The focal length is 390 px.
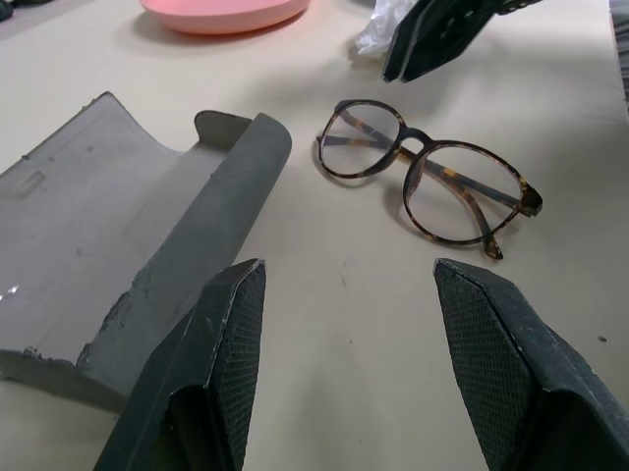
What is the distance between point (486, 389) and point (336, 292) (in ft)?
0.298

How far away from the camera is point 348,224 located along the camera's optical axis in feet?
0.618

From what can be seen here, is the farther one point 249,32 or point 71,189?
point 249,32

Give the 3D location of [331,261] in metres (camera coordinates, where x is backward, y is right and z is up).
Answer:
(-0.172, 0.007, -0.010)

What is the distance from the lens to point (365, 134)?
23.6 centimetres

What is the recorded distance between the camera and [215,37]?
0.368m

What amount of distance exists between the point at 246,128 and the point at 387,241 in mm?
101

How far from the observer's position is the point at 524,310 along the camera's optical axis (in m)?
0.071

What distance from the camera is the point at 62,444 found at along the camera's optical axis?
124mm

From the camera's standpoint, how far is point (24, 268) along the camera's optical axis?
7.15 inches

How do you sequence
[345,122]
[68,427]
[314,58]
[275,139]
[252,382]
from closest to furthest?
[252,382] → [68,427] → [275,139] → [345,122] → [314,58]

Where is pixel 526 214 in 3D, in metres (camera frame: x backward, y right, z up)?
(-0.183, 0.100, 0.011)

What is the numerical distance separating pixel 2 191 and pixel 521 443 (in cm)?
22.0

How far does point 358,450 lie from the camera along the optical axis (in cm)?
11.8

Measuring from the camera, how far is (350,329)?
0.148 metres

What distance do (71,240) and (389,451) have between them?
0.175m

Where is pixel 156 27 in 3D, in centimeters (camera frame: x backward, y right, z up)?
(-39.9, -16.5, 22.0)

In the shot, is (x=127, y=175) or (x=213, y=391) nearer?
(x=213, y=391)

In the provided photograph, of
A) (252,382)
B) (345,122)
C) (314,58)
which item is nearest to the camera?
(252,382)

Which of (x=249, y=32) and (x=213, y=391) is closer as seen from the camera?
(x=213, y=391)

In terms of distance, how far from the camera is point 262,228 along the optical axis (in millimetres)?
189

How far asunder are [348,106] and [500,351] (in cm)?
22.1

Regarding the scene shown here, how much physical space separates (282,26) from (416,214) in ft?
0.930
